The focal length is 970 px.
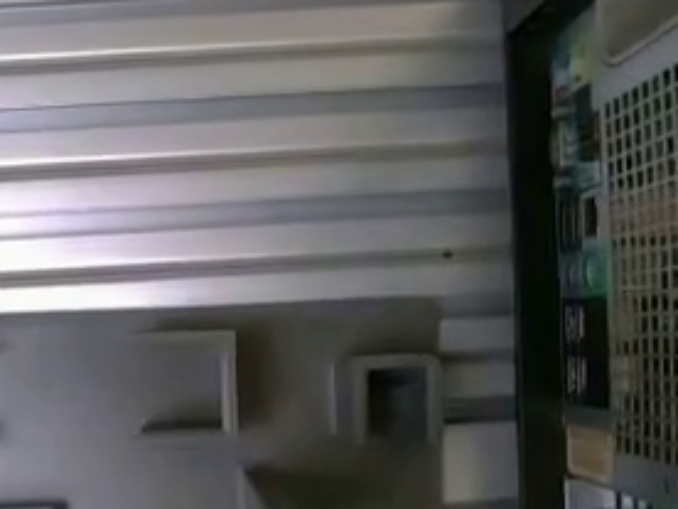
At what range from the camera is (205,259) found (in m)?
0.36

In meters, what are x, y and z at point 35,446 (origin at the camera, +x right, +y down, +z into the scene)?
(-0.110, 0.070, 0.338)

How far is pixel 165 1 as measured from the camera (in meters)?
0.37

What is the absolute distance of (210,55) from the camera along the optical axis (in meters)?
0.37

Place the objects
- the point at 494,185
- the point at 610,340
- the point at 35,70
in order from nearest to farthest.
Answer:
the point at 610,340 < the point at 35,70 < the point at 494,185

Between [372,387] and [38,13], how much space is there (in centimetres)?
18.5

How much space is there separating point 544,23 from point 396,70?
5.4 cm

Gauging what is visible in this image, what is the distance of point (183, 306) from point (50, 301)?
0.162 ft

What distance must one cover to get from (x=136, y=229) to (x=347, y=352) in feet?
0.30

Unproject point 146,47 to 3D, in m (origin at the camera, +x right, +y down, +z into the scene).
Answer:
(-0.072, -0.077, 0.365)

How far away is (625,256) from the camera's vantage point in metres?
0.31

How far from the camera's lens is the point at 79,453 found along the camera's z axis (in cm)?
34.0

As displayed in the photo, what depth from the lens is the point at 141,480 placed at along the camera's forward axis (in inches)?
13.47

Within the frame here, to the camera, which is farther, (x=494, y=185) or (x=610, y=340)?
(x=494, y=185)

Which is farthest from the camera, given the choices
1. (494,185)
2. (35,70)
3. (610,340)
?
(494,185)

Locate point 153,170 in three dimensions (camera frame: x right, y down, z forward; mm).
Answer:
(-69, -31, 360)

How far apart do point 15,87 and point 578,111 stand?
0.654 ft

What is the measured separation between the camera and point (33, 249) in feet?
1.15

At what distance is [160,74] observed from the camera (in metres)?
0.36

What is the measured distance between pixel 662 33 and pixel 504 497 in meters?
0.17

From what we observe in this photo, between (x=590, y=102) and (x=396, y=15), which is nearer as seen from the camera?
(x=590, y=102)

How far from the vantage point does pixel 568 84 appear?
0.35m
